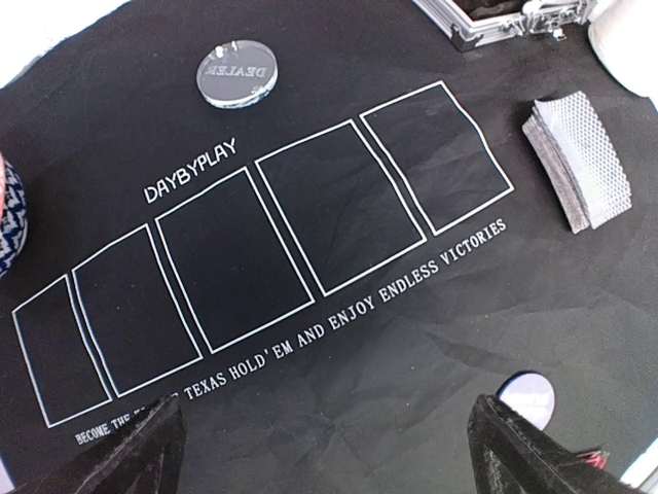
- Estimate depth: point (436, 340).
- Point (436, 340) sits about 196 millimeters away.
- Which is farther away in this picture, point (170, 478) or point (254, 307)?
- Point (254, 307), by depth.
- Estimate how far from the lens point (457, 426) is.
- 184 millimeters or so.
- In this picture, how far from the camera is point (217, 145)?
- Depth: 221 millimeters.
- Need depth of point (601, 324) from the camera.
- Roughly 195 millimeters from the viewpoint.
